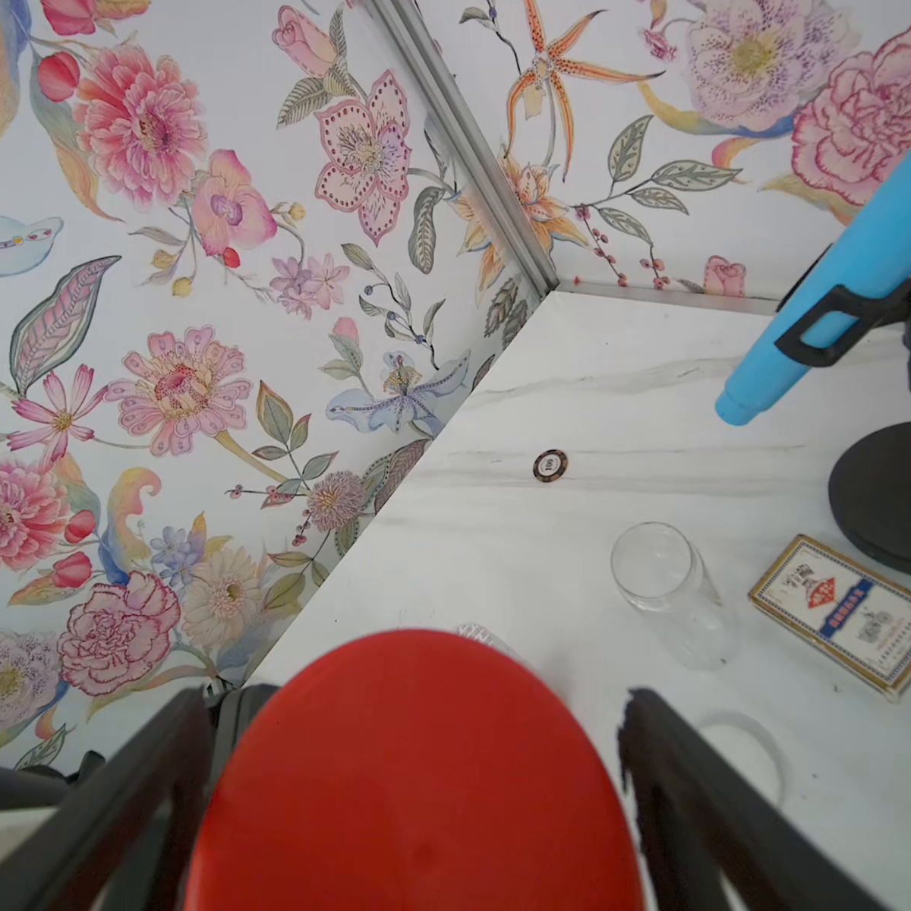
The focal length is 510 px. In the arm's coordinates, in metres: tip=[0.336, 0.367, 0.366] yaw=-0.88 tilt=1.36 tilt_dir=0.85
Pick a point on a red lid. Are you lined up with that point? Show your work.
Red lid: at (414, 787)
Where the gripper would land, going straight down: (418, 727)
Error right in the picture ≈ 0.009 m
Error up in the picture ≈ -0.014 m
Picture right, in the arm's axes = (cos(yaw), sin(yaw)) = (cos(-0.88), sin(-0.88)) = (0.637, -0.771)
Picture up, in the arm's axes = (-sin(yaw), cos(yaw)) = (0.771, 0.637)
Move = error right × picture right + error up × picture up = 0.009 × (0.637, -0.771) + (-0.014) × (0.771, 0.637) = (-0.005, -0.016) m
New position = tip + move = (0.336, 0.367) + (-0.005, -0.016) = (0.331, 0.351) m
Length of the move = √((-0.005)² + (-0.016)²) = 0.017 m
Lined up (within 0.02 m)? 0.017 < 0.02, so yes
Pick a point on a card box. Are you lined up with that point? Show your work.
Card box: at (851, 616)
Where the gripper would land, going straight down: (418, 727)
Error right in the picture ≈ 0.116 m
Error up in the picture ≈ 0.142 m
Picture right, in the arm's axes = (cos(yaw), sin(yaw)) = (cos(-0.88), sin(-0.88)) = (0.637, -0.771)
Picture up, in the arm's axes = (-sin(yaw), cos(yaw)) = (0.771, 0.637)
Move = error right × picture right + error up × picture up = 0.116 × (0.637, -0.771) + 0.142 × (0.771, 0.637) = (0.183, 0.001) m
New position = tip + move = (0.336, 0.367) + (0.183, 0.001) = (0.519, 0.368) m
Length of the move = √(0.183² + 0.001²) = 0.183 m
Lined up (within 0.02 m)? 0.183 ≥ 0.02, so no
